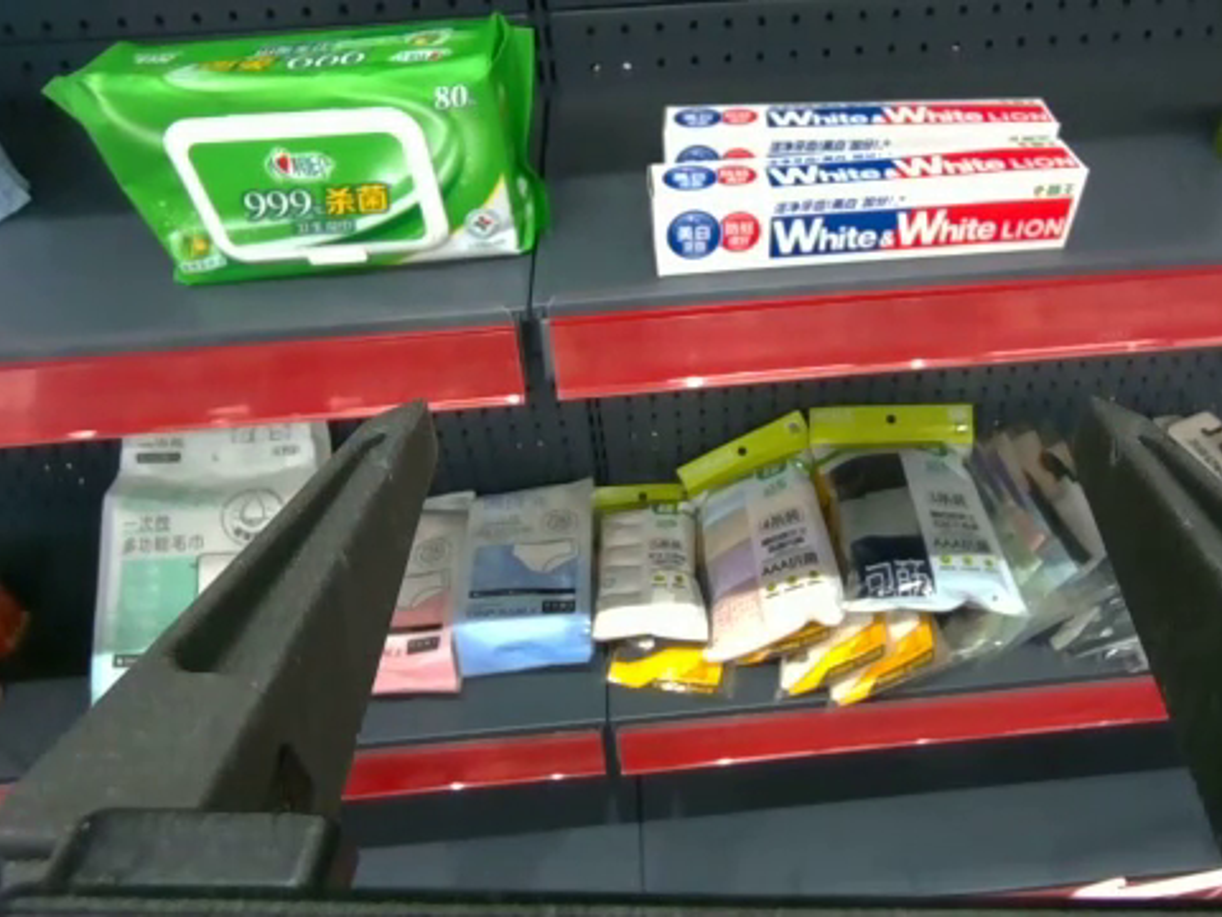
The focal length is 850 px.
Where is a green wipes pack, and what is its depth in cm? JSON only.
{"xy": [309, 154], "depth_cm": 38.3}
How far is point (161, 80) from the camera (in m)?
0.368
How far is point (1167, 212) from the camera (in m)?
0.458
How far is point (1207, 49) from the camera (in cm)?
63.7
